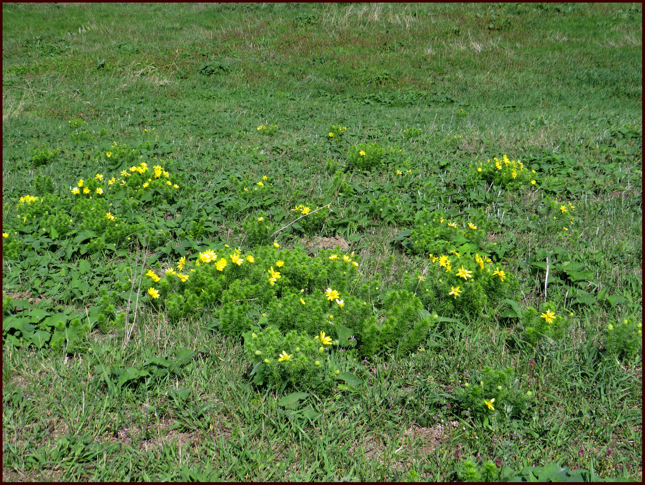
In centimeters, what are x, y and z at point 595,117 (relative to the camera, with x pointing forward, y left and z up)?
(728, -499, 229)

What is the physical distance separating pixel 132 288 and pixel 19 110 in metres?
7.78

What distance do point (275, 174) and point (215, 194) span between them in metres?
0.90

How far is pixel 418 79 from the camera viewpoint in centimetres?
1069

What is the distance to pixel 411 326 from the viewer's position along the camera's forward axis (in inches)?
103

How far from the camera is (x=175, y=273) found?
3002 mm

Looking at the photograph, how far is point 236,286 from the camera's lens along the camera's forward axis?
276 cm

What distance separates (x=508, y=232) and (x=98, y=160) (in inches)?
201

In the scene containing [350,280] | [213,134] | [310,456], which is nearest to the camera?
[310,456]

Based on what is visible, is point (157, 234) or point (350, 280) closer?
point (350, 280)

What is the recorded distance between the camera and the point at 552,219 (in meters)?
3.94

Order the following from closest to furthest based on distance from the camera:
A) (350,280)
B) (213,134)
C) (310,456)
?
(310,456) → (350,280) → (213,134)

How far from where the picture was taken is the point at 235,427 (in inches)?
79.8

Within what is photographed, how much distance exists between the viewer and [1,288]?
2.29 metres

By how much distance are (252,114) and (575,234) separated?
616cm

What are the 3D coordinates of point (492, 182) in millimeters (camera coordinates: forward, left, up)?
(4660, -1993, 698)

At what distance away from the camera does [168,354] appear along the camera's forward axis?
240cm

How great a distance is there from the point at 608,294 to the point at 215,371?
2.89m

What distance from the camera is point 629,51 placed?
1252 cm

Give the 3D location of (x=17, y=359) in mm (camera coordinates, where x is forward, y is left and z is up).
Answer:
(2236, 1711, -654)

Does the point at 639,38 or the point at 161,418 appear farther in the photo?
the point at 639,38

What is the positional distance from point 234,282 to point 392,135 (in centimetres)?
465

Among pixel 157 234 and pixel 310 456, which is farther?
pixel 157 234
